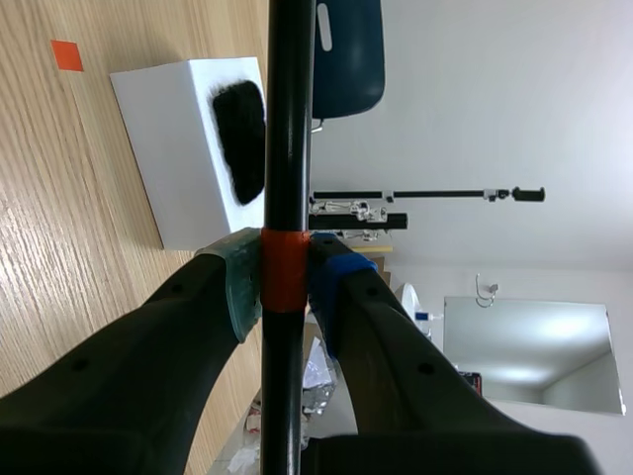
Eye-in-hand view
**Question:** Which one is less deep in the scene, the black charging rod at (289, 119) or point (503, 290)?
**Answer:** the black charging rod at (289, 119)

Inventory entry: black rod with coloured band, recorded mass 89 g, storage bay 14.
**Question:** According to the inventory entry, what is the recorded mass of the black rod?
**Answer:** The recorded mass of the black rod is 89 g.

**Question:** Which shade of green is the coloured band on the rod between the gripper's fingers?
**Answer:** It is orange-red, not green.

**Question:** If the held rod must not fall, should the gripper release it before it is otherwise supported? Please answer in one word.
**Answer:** No

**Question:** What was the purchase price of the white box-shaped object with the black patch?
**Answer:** The price of that object cannot be determined from the photo.

